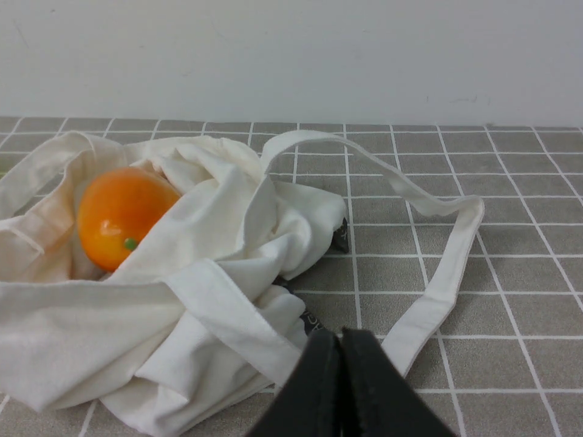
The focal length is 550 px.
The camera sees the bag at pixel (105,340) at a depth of 27.3 cm.
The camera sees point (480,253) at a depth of 41.9 cm.
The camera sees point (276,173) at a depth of 50.8 cm.
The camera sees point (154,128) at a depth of 59.0 cm.
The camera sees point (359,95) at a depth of 58.7 cm.
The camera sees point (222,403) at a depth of 28.9 cm.
